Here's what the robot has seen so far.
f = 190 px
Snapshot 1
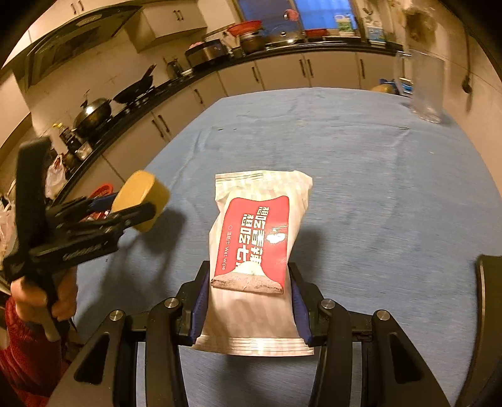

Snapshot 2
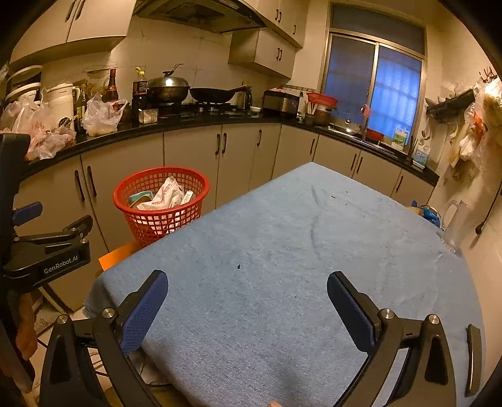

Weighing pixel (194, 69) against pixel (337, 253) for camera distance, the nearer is pixel (337, 253).
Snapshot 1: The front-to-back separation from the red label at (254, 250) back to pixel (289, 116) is 24 centimeters.
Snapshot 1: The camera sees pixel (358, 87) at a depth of 94 centimeters.
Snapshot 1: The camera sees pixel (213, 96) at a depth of 130 centimeters.
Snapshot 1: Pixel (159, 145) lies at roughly 101 centimeters from the camera.
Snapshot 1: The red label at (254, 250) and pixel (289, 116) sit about 33 centimeters from each other.
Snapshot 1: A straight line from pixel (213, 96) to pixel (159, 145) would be 65 centimeters long.
